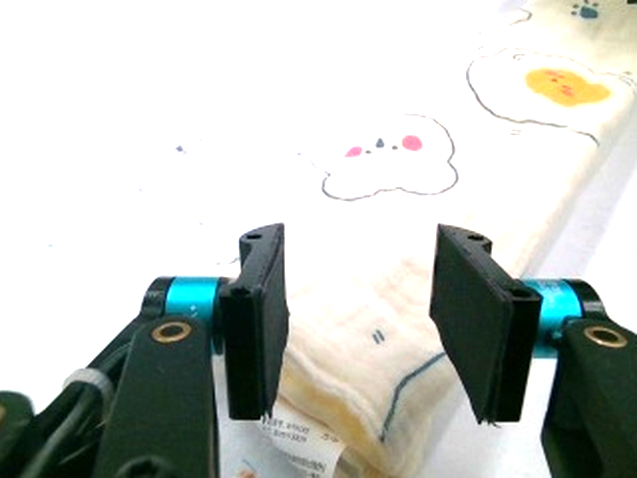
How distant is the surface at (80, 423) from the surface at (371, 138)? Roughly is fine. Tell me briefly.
The segment joining the surface at (371, 138) and the surface at (80, 423) has a length of 140mm.
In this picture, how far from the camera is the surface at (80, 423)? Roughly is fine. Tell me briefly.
The z-distance from the camera to the surface at (80, 423) is 58mm.
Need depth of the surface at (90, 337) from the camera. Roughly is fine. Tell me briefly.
Measured from the camera, the surface at (90, 337) is 140mm away.
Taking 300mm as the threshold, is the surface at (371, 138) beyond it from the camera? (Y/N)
N
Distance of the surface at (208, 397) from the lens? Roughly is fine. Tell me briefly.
The distance from the camera to the surface at (208, 397) is 54mm.
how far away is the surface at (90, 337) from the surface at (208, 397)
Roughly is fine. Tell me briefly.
The segment joining the surface at (208, 397) and the surface at (90, 337) has a length of 106mm.
